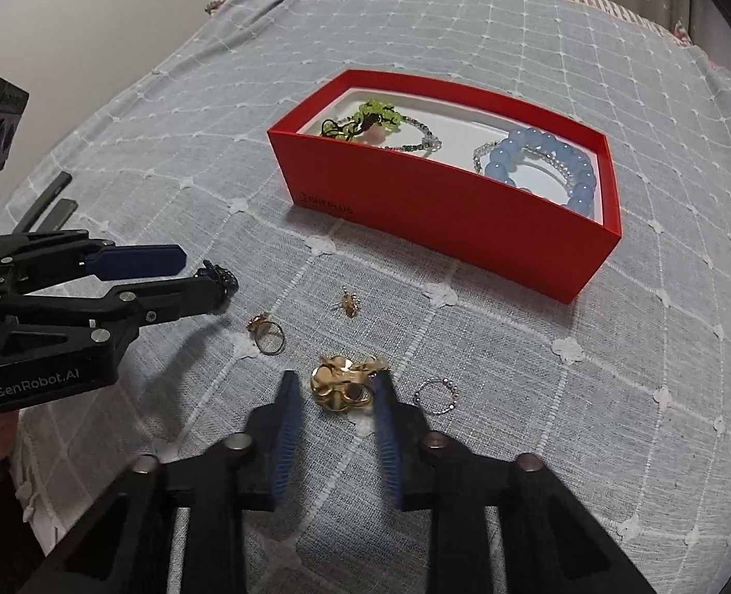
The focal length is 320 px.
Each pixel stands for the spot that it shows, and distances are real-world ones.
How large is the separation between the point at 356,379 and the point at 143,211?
9.08 inches

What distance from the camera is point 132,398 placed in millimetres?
132

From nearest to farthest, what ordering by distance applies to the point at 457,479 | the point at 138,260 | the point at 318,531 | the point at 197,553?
the point at 197,553
the point at 457,479
the point at 318,531
the point at 138,260

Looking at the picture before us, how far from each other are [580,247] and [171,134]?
0.408 m

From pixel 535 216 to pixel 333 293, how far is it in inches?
4.04

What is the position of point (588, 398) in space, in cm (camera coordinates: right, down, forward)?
(10.5, 4.6, 11.6)

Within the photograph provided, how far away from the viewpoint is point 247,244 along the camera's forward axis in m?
0.183

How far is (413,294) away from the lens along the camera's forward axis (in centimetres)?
15.7

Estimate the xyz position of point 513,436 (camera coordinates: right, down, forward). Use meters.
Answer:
(0.063, 0.058, 0.114)

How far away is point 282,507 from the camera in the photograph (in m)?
0.106

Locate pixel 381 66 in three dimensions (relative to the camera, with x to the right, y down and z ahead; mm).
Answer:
(27, -288, 322)

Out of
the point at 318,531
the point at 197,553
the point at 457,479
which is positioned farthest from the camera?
the point at 318,531

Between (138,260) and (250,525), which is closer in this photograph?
(250,525)

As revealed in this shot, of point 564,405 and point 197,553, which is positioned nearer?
point 197,553

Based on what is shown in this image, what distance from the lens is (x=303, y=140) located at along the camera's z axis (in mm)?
144

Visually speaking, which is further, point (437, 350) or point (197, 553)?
point (437, 350)

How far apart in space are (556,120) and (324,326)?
181 millimetres

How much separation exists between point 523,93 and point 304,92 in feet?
0.814

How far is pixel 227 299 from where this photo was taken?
0.533 ft

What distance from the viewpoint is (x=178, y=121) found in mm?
315

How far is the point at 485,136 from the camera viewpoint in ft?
0.524

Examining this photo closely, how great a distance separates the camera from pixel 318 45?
0.426m

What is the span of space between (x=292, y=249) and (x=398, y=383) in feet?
0.316
